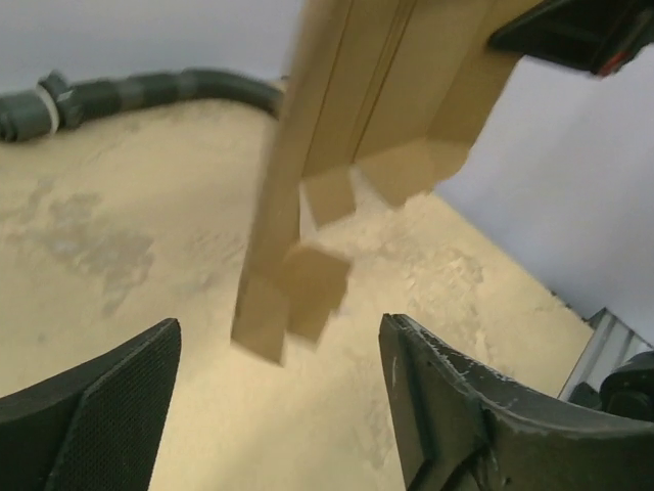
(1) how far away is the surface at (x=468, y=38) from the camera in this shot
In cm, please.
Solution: 32.0 cm.
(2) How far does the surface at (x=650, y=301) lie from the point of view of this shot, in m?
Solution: 0.673 m.
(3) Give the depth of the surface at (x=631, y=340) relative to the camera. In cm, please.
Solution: 69.1 cm.
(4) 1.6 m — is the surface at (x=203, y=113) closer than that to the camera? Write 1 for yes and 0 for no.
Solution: 1
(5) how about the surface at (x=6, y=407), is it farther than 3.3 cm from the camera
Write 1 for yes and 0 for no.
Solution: 1
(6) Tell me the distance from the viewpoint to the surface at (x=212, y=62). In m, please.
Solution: 0.770 m.
